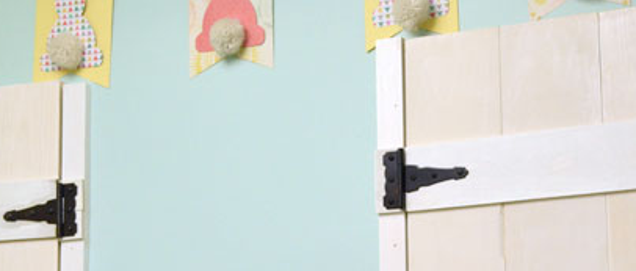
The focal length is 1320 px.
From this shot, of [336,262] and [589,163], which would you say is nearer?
[589,163]

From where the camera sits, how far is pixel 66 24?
10.4 feet

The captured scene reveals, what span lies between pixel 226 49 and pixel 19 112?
1.61 feet

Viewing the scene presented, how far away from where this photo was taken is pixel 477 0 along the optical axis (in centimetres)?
274

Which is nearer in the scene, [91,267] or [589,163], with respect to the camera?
[589,163]

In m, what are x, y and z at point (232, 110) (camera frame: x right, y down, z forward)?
(-0.19, -0.06, 2.96)

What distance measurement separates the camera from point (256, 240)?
9.45ft

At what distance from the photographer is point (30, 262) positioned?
9.49ft

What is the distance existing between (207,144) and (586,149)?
0.96 meters

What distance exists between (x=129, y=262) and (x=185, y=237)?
15cm

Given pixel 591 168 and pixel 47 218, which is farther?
pixel 47 218

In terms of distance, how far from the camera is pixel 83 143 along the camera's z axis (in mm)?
2952

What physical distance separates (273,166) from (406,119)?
0.45 metres

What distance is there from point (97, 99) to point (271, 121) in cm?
46

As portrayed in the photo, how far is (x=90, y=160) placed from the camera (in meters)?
3.05

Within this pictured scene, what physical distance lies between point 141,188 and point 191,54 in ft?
1.08

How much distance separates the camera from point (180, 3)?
307cm

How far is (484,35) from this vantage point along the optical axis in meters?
2.48

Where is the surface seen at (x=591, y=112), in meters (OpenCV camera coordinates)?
(0.49, -0.04, 2.36)

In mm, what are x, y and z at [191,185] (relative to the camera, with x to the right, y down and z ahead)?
(-284, 113, 2972)

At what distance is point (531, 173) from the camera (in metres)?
2.39
